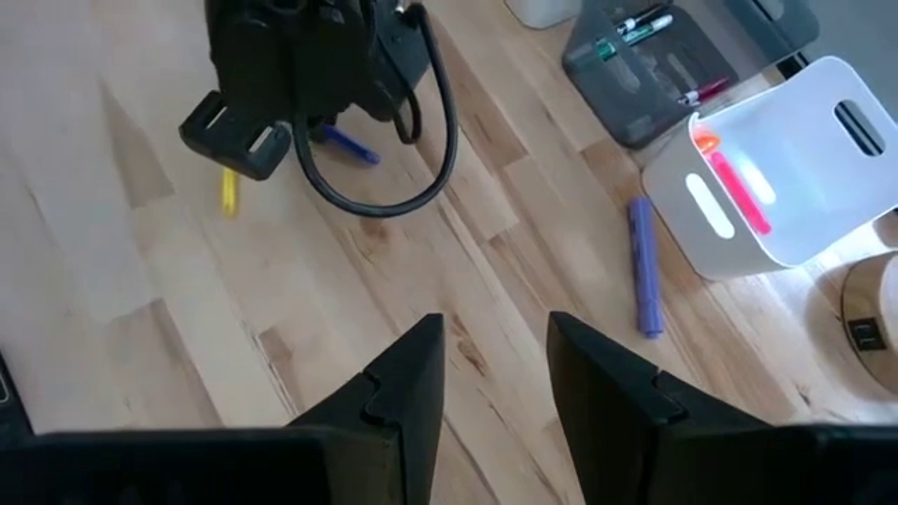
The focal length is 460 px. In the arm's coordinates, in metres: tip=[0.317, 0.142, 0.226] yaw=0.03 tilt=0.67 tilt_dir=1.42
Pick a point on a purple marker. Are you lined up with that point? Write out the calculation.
Purple marker: pixel (647, 274)
Spot straight below the gripper: (424, 372)
Offset right in the picture ~ 0.185 m
Offset up in the picture ~ 0.082 m
Picture right, in the arm's axes = (cos(yaw), sin(yaw)) = (cos(0.03), sin(0.03)) = (1.000, 0.030)
Picture up, in the arm's axes = (-sin(yaw), cos(yaw)) = (-0.030, 1.000)
Move = offset right * picture right + offset up * picture up = 0.185 * (1.000, 0.030) + 0.082 * (-0.030, 1.000) = (0.183, 0.088) m
New position = tip + move = (0.317, 0.142) + (0.183, 0.088) = (0.500, 0.230) m
Length of the move = sqrt(0.183**2 + 0.088**2) = 0.203 m
Lined up (within 0.02 m)? 0.203 >= 0.02, so no
